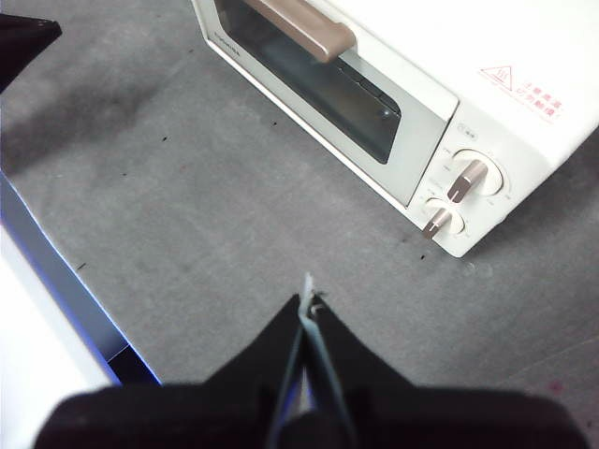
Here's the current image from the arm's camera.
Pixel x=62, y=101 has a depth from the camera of 48.3 centimeters.
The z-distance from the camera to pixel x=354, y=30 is 26.9 centimeters.
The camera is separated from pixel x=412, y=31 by 24.8 centimeters.
